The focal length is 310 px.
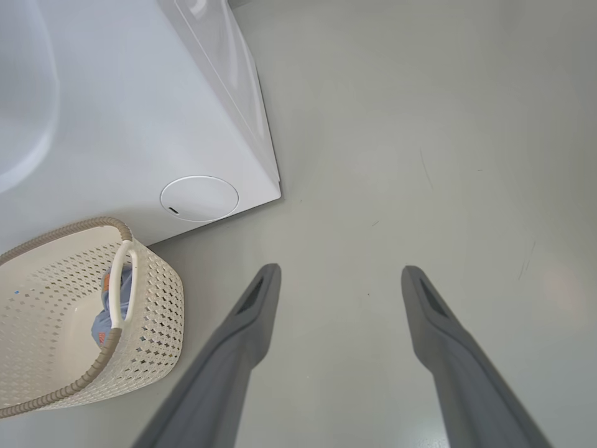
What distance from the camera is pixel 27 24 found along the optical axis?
0.253 meters

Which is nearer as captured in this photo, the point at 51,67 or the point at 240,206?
the point at 51,67

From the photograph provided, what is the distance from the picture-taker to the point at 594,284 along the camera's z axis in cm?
31.2

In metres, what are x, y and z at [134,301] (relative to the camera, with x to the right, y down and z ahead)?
(-0.181, 0.086, 0.363)

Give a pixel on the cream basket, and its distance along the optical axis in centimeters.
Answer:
(145, 310), 37.9 centimeters

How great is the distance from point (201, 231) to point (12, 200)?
0.235 m

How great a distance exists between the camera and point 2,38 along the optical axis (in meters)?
0.263

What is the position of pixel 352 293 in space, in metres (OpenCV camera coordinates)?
(0.070, 0.090, 0.402)

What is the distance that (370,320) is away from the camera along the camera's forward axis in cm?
37.9

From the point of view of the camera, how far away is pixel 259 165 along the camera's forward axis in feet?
1.403

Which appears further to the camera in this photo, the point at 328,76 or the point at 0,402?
the point at 328,76

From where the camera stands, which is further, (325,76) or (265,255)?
(325,76)

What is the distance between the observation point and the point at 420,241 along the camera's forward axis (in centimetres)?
40.3

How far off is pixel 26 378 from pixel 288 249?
408mm

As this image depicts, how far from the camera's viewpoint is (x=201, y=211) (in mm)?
482

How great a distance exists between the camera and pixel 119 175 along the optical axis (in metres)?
0.394

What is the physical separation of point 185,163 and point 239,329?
359mm

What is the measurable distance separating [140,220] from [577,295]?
0.573 m
